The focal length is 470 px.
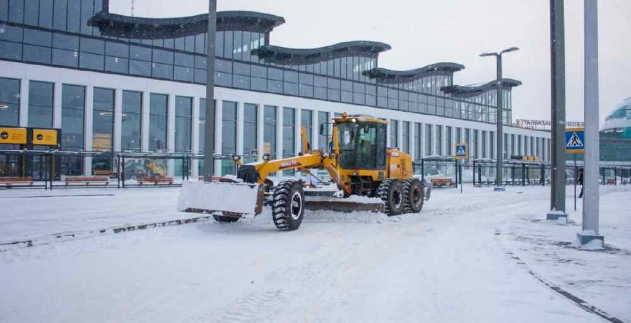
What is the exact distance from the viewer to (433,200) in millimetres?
22984

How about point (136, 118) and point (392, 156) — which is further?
point (136, 118)

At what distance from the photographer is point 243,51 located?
4672 centimetres

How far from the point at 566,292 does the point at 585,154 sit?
168 inches

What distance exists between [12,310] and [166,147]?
3776cm

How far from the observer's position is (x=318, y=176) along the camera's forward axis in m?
14.8

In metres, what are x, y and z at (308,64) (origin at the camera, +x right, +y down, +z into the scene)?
(-0.73, -10.73, 51.50)

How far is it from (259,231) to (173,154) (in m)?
22.6

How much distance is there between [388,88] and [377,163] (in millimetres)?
45042

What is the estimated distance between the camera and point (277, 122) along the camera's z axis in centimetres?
4772

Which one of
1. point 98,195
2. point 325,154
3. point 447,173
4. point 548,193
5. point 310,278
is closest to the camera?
point 310,278

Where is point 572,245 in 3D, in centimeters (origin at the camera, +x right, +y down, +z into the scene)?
(490, 160, 893)

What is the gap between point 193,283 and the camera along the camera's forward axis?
5891mm

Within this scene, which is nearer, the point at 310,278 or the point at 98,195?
the point at 310,278

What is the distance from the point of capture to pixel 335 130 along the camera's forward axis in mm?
13641

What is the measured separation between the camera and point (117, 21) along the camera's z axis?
39469mm

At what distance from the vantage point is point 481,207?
18.4 meters

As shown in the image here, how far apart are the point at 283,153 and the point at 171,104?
12.6 m

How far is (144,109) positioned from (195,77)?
236 inches

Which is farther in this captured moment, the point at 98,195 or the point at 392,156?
the point at 98,195

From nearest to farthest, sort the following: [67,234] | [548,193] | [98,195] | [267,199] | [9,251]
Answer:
[9,251] → [67,234] → [267,199] → [98,195] → [548,193]

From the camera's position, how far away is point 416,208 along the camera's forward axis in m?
16.1

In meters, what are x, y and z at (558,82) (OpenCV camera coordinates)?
(6.81, -2.20, 13.10)
